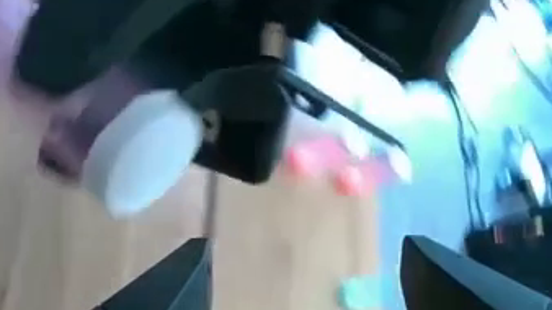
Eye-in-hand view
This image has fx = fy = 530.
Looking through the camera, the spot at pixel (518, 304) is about 75 mm away.
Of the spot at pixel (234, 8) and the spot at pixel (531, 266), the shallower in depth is the spot at pixel (234, 8).
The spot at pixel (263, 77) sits 164 mm from the camera.
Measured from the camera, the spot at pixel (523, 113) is 3966 mm away.
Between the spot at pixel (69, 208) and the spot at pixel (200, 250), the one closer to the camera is the spot at pixel (200, 250).
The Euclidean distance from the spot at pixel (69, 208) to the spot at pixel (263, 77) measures 335 mm.
